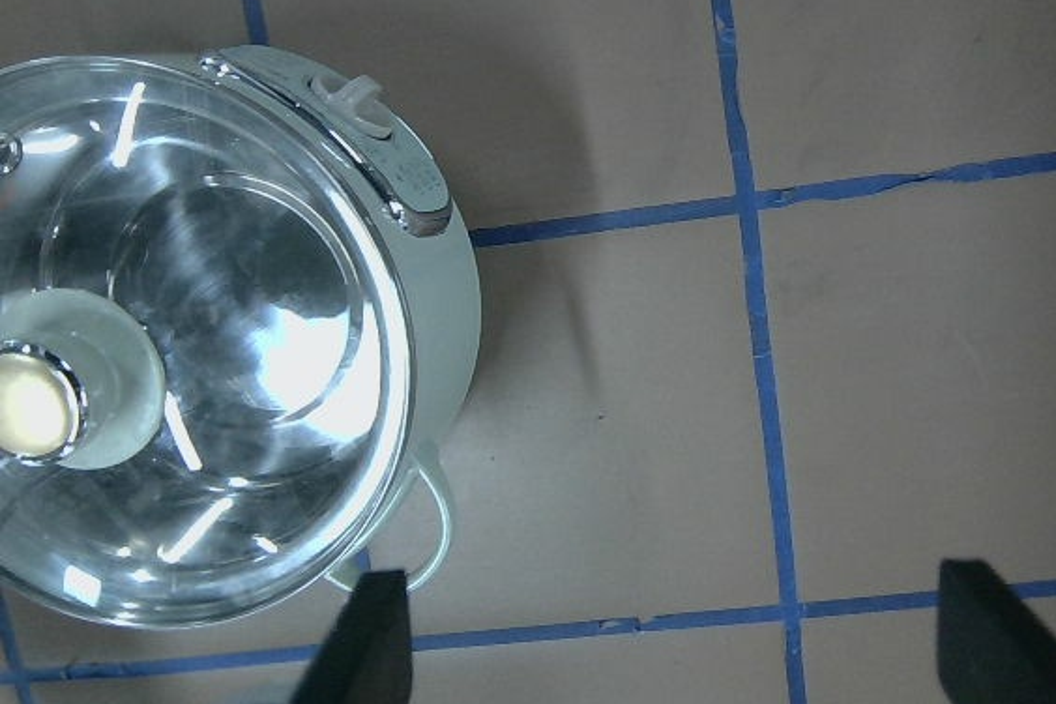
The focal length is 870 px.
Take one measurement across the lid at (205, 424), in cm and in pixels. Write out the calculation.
Physical span: about 22.6 cm
Edges: (205, 81), (205, 620)
Apparent span = 620 - 81 = 539 px
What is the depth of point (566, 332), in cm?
47.2
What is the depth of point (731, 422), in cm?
47.4
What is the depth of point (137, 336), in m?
0.31
